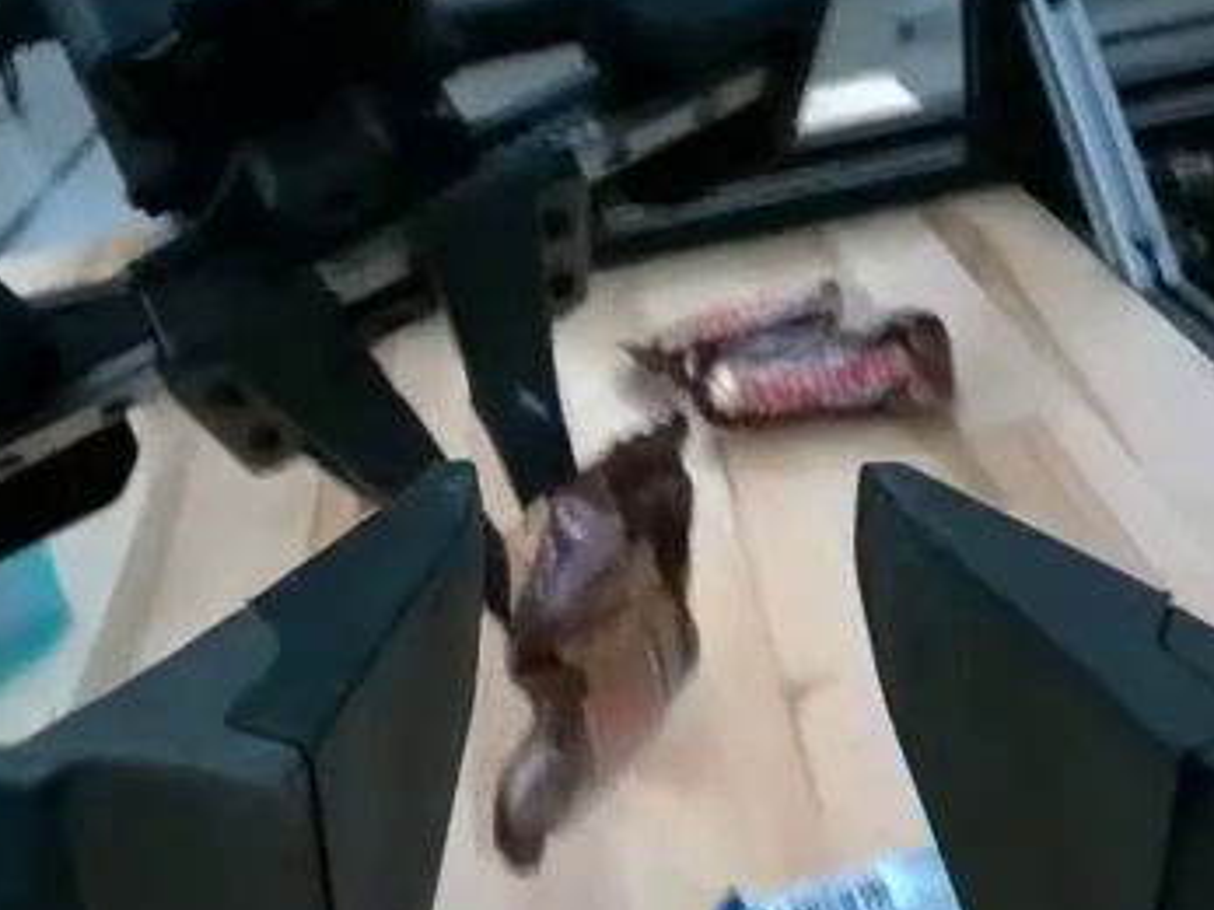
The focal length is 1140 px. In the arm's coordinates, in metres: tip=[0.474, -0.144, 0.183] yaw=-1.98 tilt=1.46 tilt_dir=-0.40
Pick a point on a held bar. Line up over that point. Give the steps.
Held bar: at (596, 617)
Where the gripper would land: below the picture
Gap right in the picture ≈ -0.013 m
Gap up in the picture ≈ 0.028 m
Picture right, in the arm's axes = (cos(yaw), sin(yaw)) = (cos(-1.98), sin(-1.98)) = (-0.398, -0.917)
Picture up, in the arm's axes = (-sin(yaw), cos(yaw)) = (0.917, -0.398)
Move = gap right × picture right + gap up × picture up = -0.013 × (-0.398, -0.917) + 0.028 × (0.917, -0.398) = (0.031, 0.001) m
Target = tip + move = (0.474, -0.144) + (0.031, 0.001) = (0.505, -0.143) m
Distance to move = √(0.031² + 0.001²) = 0.031 m
Lined up to begin with (within 0.02 m)? 0.031 ≥ 0.02, so no
